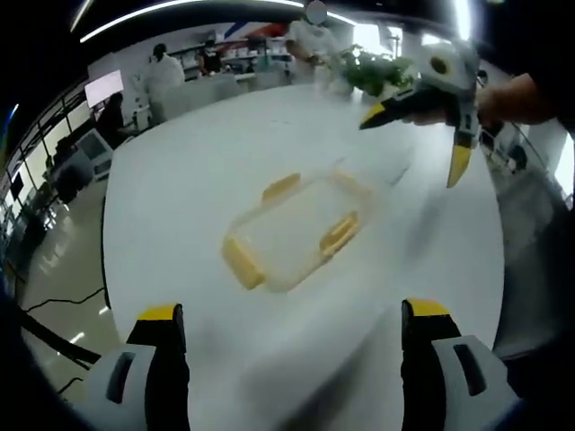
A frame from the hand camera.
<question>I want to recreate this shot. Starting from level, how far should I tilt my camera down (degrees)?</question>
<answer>Roughly 47°.</answer>
